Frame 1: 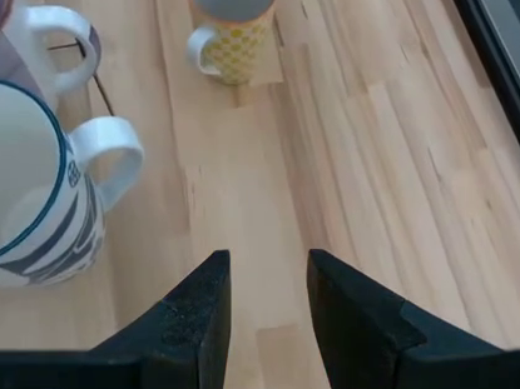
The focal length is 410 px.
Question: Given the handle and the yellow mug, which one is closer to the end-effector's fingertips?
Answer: handle

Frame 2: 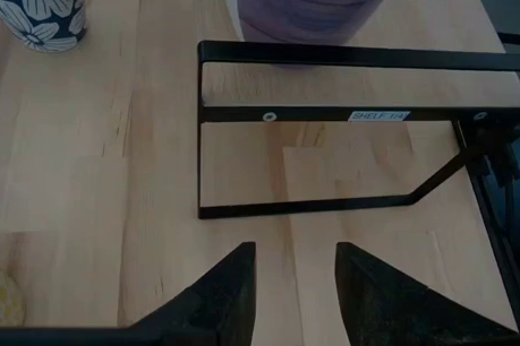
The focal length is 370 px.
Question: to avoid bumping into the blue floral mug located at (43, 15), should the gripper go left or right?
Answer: right

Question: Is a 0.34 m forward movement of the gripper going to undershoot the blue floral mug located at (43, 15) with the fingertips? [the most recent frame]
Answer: No.

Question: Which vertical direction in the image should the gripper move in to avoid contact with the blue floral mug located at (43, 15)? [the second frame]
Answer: down

